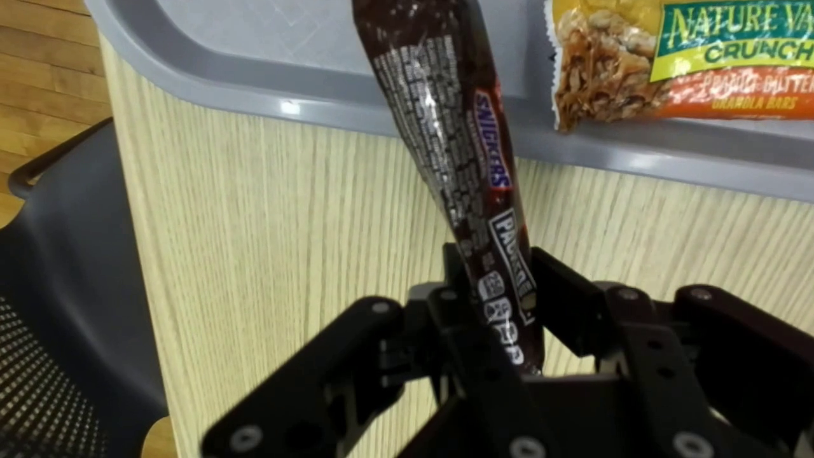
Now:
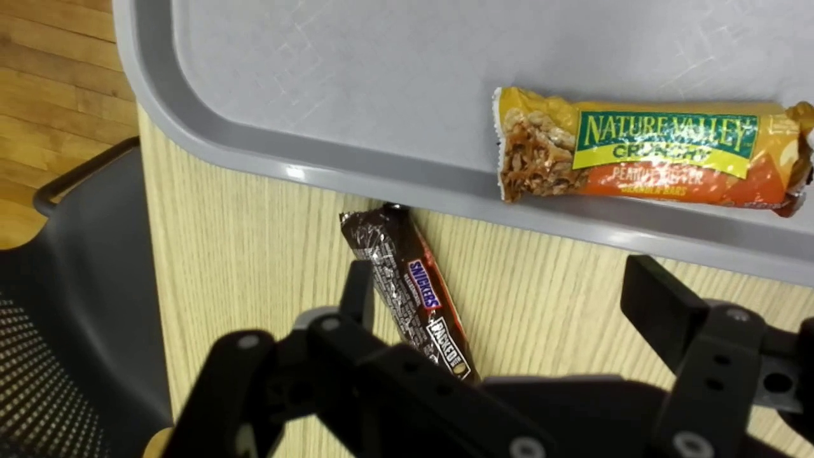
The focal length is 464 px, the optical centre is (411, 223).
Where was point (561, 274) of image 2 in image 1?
[618, 223]
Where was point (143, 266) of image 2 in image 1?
[131, 249]
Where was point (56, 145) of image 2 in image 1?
[34, 129]
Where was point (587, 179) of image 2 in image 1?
[668, 94]
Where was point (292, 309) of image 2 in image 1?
[299, 279]
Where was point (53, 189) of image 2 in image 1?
[29, 171]
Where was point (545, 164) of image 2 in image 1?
[614, 78]
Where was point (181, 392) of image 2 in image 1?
[175, 380]
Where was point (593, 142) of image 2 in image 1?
[678, 44]
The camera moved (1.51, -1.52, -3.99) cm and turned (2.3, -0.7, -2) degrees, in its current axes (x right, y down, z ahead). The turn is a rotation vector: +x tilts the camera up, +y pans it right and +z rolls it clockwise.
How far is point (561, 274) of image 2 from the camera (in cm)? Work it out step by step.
Match in image 1: (618, 223)
Lens distortion: small
Without the rotation = (618, 223) rotated by (-2.3, 0.7, 2) degrees = (625, 249)
Disparity in x = 625 - 561 = 64 px
Pixels from centre = 625 - 411 = 214 px
Depth = (focal length * move right - pixels from centre * move ahead) / disparity = (464 * 1.51 - 214 * (-3.99)) / 64 = (700.64 - (-853.86)) / 64 = 1554.5 / 64 = 24.3 cm
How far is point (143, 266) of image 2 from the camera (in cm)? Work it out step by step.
Match in image 1: (131, 249)
Lens distortion: small
Without the rotation = (131, 249) rotated by (-2.3, 0.7, 2) degrees = (137, 258)
Disparity in y = 258 - 266 = -8 px, too small to triangulate
Depth by eye ≈ 66.1 cm
